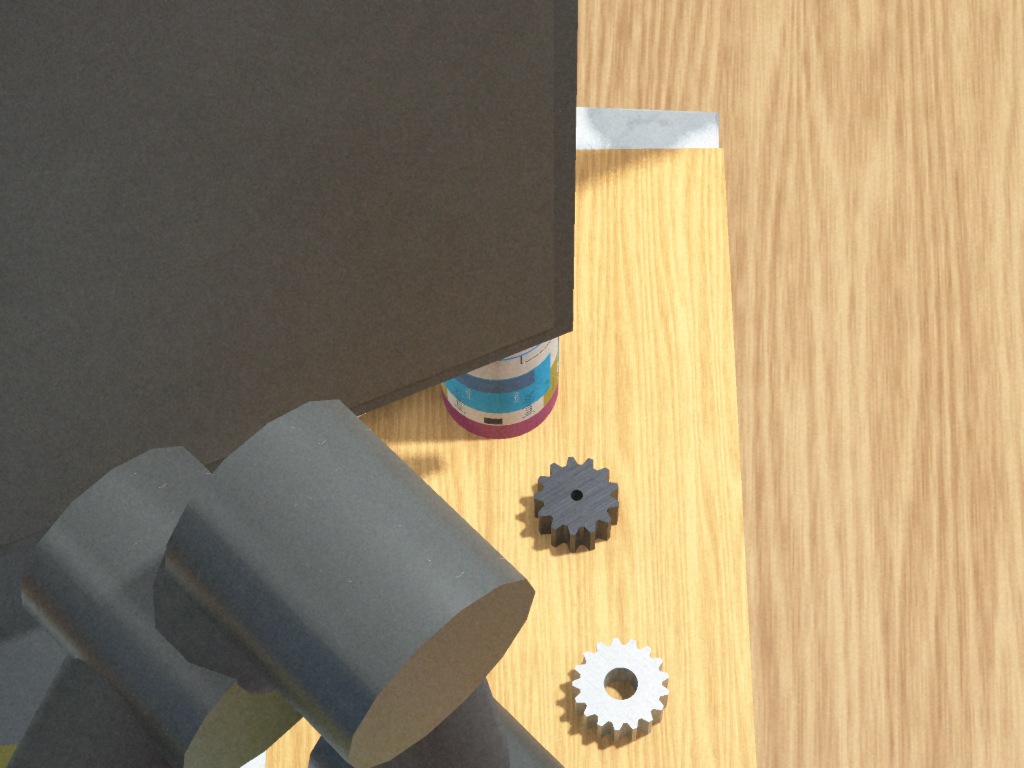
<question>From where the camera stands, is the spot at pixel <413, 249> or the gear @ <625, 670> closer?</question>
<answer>The spot at pixel <413, 249> sits closer.</answer>
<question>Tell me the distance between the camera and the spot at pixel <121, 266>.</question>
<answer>77.2 cm from the camera.</answer>
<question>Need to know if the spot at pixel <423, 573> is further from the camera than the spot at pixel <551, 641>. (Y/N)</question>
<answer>N.</answer>
